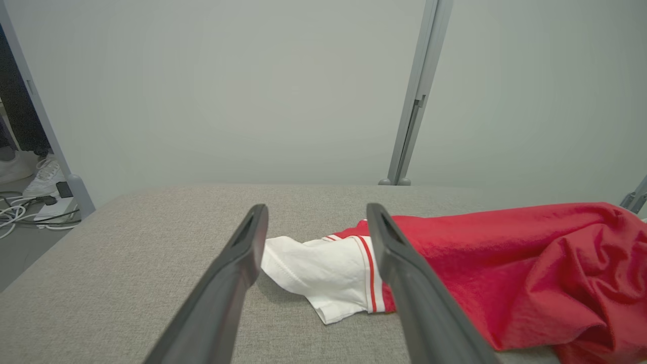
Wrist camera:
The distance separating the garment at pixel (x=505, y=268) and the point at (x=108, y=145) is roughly 93.2 cm.
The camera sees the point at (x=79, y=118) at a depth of 63.5 cm.
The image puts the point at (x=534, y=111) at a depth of 73.5 cm.
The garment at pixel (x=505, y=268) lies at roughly 24.6 cm from the camera.
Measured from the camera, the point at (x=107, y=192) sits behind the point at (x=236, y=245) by 66.8 cm.
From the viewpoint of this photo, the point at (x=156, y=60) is 58.9 cm away.
